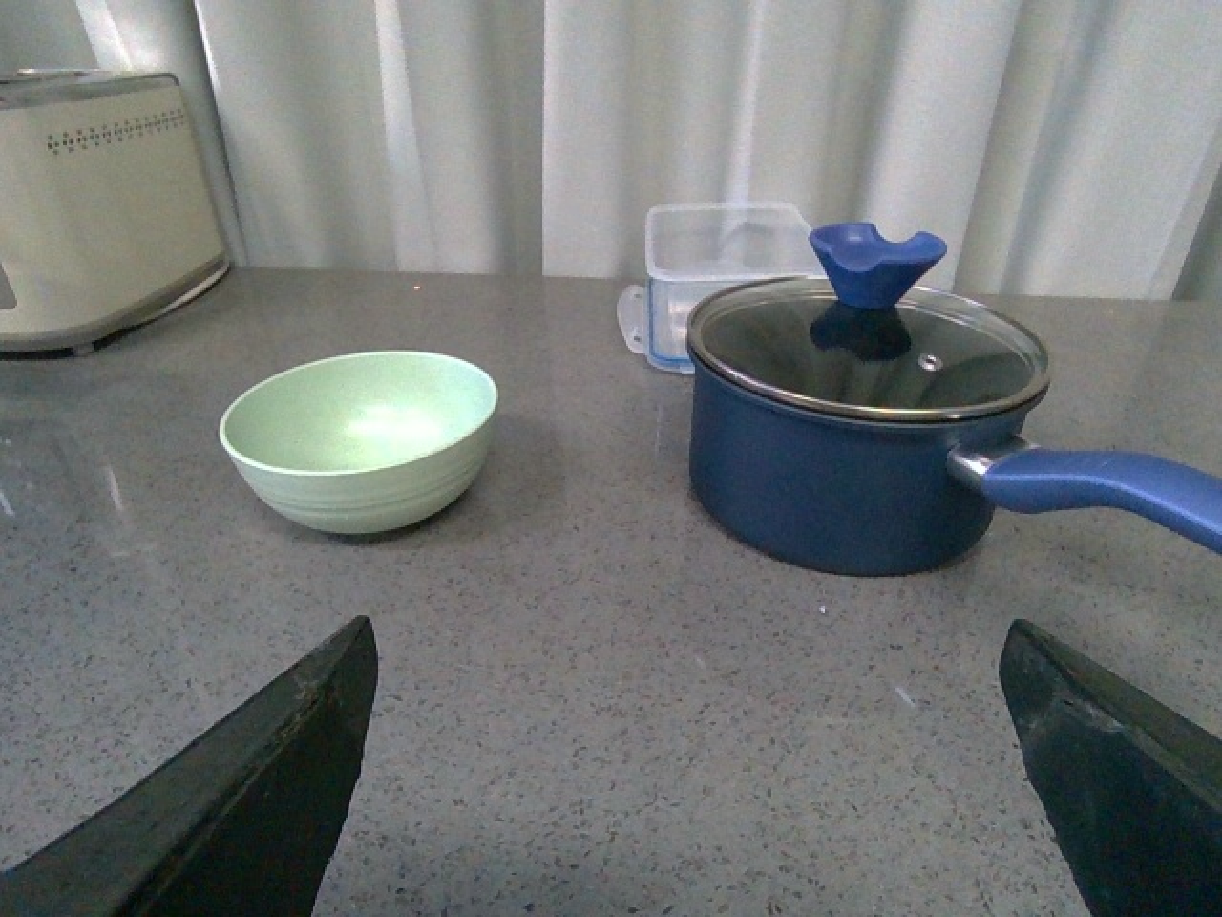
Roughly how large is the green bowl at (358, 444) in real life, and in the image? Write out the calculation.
Real size: about 12.5 cm
Edge pixels: (222, 443), (489, 443)
Size in pixels = 489 - 222 = 267 px
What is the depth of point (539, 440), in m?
0.477
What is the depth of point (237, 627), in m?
0.329
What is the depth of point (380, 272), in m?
0.782
